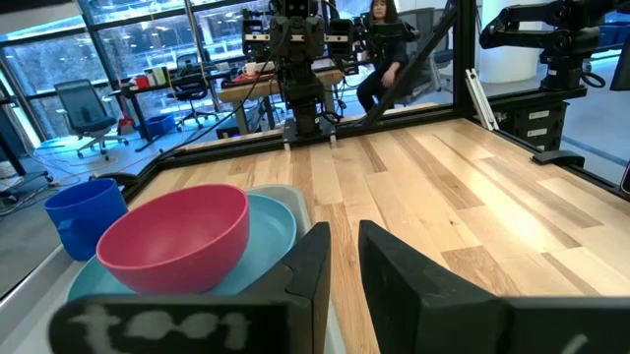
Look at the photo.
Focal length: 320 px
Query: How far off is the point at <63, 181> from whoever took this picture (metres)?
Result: 3.647
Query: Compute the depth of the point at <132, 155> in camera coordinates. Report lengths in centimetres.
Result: 401.3
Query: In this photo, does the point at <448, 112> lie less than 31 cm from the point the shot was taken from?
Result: Nope.
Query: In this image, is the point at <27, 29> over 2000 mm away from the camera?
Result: Yep.
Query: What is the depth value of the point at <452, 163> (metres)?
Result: 0.544
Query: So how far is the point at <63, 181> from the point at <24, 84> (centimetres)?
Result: 200.8
